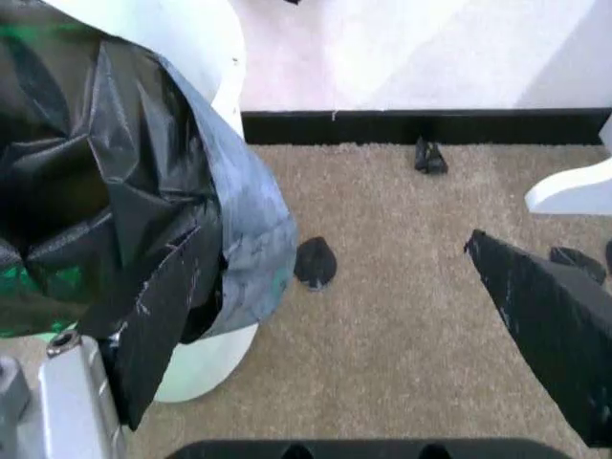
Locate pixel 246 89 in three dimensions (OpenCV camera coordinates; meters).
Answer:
(-0.091, -0.174, 0.507)

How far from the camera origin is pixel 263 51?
0.464 meters

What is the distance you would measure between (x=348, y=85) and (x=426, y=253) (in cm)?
22.8

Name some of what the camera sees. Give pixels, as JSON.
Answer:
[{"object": "bag", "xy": [105, 191]}]

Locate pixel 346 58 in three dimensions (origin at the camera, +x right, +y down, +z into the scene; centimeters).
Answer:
(6.7, -19.3, 46.2)

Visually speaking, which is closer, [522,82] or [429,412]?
[429,412]

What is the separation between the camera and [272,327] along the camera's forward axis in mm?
407

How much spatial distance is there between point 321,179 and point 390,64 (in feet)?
0.548

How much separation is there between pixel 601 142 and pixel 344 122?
429 millimetres

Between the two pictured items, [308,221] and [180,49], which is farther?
[308,221]

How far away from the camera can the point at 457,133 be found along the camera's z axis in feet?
1.696

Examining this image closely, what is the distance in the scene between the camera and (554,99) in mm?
476

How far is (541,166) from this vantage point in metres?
0.498

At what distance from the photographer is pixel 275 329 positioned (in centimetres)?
40.5

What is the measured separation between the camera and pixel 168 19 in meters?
0.304

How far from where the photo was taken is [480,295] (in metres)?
0.407

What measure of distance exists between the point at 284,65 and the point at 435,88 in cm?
23.7

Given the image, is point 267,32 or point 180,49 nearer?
point 180,49
